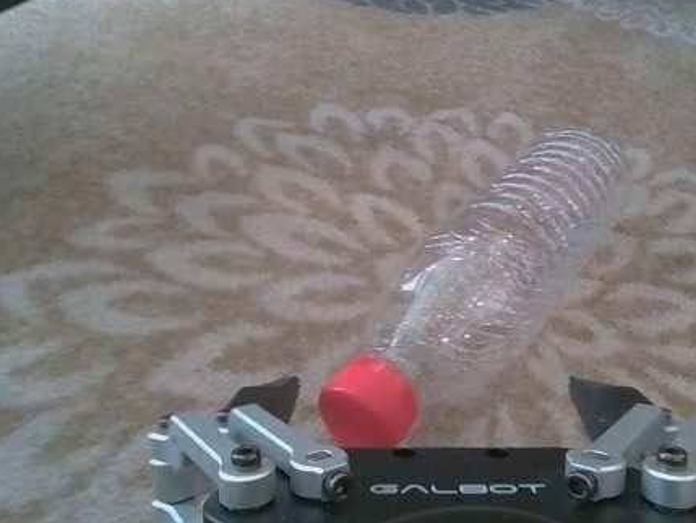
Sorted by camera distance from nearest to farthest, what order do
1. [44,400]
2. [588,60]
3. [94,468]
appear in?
[94,468], [44,400], [588,60]

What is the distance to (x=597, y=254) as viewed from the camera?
0.345 metres

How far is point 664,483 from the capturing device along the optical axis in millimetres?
122

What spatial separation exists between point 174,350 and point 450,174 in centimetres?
20.9

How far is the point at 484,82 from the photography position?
1.722 feet

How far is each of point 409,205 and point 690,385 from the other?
0.178m

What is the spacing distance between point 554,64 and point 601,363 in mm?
372

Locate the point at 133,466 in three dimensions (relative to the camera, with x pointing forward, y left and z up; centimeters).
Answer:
(23.5, 7.6, -7.3)

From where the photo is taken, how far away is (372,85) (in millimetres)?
505

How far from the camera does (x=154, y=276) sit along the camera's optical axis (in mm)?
314

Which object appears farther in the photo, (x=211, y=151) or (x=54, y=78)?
(x=54, y=78)

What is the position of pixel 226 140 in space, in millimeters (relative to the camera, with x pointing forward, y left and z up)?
(422, 79, 79)

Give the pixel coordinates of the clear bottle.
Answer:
[508,267]

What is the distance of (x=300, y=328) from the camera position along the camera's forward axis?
0.291 meters

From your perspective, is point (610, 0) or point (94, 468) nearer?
point (94, 468)

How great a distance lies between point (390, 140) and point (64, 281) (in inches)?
8.84

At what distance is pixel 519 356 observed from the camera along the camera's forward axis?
28.3 cm

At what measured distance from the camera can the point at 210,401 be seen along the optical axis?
25.8 cm
